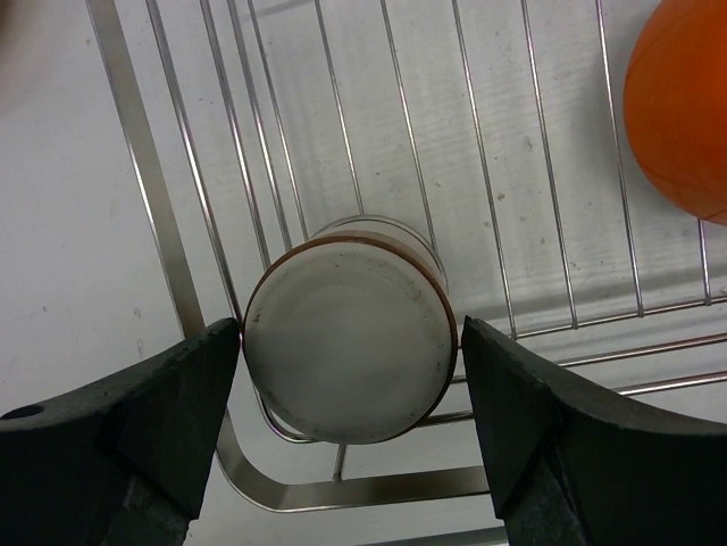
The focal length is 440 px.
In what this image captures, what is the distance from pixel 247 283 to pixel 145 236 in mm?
65

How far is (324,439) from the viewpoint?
0.14 meters

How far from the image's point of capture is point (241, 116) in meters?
0.23

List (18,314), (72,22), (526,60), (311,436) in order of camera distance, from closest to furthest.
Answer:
(311,436) < (526,60) < (72,22) < (18,314)

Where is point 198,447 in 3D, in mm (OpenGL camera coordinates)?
(-45, -44, -114)

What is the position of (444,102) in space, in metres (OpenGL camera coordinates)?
(0.037, 0.087, -0.223)

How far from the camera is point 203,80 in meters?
0.23

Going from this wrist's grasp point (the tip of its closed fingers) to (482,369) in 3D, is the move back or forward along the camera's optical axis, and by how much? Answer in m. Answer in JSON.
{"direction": "back", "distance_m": 0.022}

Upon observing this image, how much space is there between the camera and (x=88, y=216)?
0.25m

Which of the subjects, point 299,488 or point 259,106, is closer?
point 299,488

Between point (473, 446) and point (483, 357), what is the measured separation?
0.15 m

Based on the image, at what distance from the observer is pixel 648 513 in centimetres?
5.8

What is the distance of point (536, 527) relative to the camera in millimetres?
88

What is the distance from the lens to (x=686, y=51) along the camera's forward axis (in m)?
0.16

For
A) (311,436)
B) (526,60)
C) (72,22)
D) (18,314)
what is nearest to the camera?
(311,436)

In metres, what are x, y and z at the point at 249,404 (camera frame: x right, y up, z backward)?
(-0.071, -0.075, -0.260)

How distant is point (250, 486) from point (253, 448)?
12.6 centimetres

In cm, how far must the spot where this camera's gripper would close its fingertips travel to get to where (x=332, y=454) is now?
13.8

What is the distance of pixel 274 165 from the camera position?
0.24m

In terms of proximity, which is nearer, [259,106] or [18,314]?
[259,106]

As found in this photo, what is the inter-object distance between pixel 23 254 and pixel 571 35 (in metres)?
0.33

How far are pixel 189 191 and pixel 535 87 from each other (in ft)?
0.62

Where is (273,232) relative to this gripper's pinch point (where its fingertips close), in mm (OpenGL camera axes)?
(-45, 48, -95)

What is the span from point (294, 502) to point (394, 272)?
0.278 feet

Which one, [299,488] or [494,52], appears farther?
[494,52]

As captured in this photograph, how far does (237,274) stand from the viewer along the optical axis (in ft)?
0.82

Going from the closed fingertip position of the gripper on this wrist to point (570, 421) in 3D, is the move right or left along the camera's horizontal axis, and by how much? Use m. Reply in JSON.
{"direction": "right", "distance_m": 0.042}
